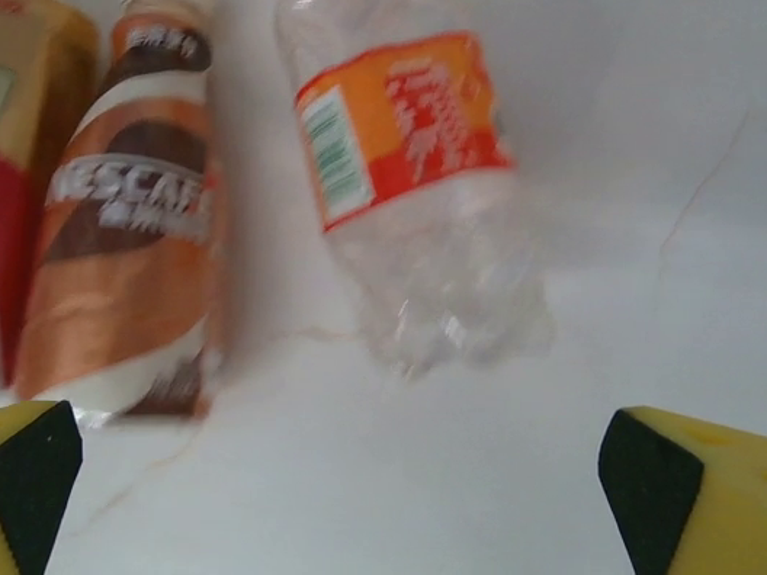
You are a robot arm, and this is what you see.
What lateral direction in this image must the brown bottle at <145, 240> travel to become aligned with the gripper? Return JSON.
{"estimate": "right"}
Estimate from the photo: is the orange-label bottle at <414, 183> within 4 cm of the gripper's fingertips in a straight line? Return JSON.
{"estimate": false}
